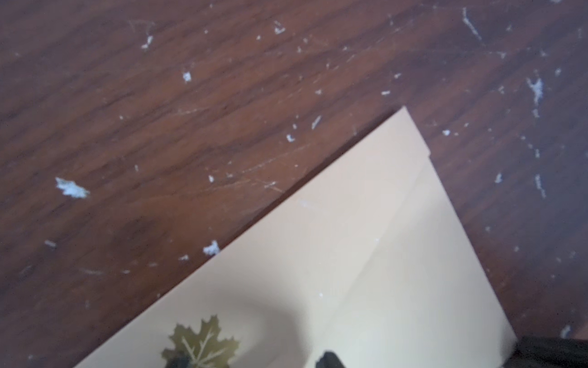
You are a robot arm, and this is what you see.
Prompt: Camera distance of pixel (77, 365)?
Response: 82 millimeters.

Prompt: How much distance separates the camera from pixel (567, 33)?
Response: 144 millimeters.

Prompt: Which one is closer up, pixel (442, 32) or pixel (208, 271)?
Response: Pixel (208, 271).

